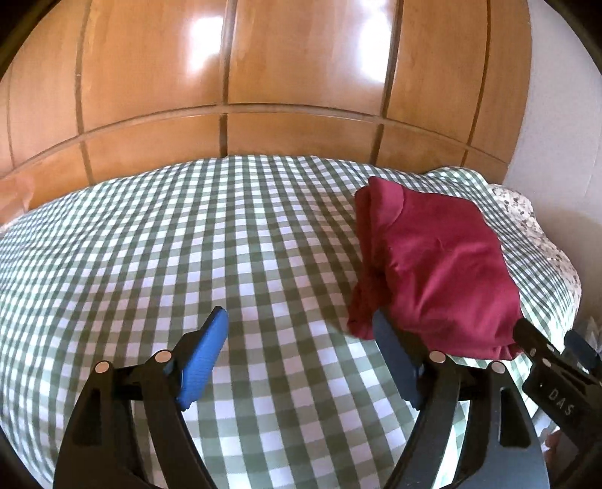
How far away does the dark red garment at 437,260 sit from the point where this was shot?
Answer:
about 8.2in
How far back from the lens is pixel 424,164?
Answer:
about 24.2in
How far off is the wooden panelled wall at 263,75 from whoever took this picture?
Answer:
about 15.2in
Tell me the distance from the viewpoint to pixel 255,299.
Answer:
about 8.3in
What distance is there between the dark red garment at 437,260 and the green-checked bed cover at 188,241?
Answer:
about 11.2in
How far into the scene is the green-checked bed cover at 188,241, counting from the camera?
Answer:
about 10.5in
